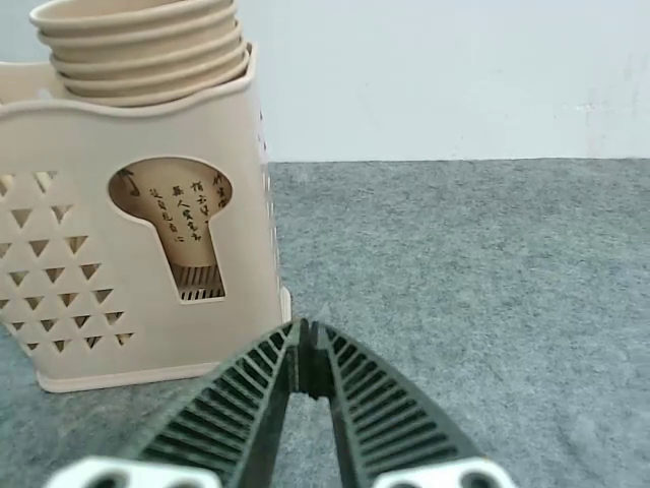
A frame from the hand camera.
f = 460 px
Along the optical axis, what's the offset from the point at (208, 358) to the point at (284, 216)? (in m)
0.135 metres
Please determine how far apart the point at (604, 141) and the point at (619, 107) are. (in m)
0.034 metres
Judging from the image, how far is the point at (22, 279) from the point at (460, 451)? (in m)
0.204 metres
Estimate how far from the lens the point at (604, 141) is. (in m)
0.441 metres
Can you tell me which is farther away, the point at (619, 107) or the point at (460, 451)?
the point at (619, 107)
